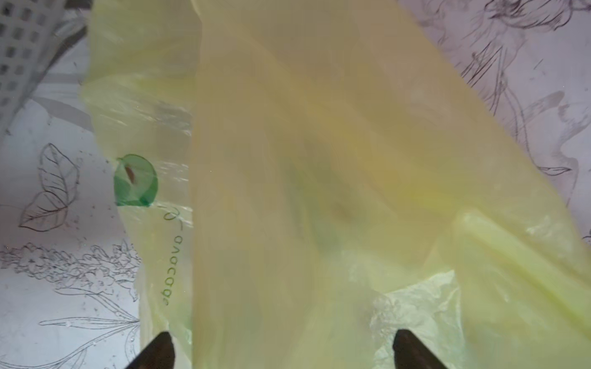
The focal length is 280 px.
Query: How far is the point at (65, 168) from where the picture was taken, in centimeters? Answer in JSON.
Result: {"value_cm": 19.3}
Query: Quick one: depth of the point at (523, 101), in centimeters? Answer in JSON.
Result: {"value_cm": 19.3}
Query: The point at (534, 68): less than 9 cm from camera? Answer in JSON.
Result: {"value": false}
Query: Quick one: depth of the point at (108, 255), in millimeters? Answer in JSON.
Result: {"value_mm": 205}
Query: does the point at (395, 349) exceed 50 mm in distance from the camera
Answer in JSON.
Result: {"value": true}
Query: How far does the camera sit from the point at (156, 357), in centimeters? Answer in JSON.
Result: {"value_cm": 8.0}
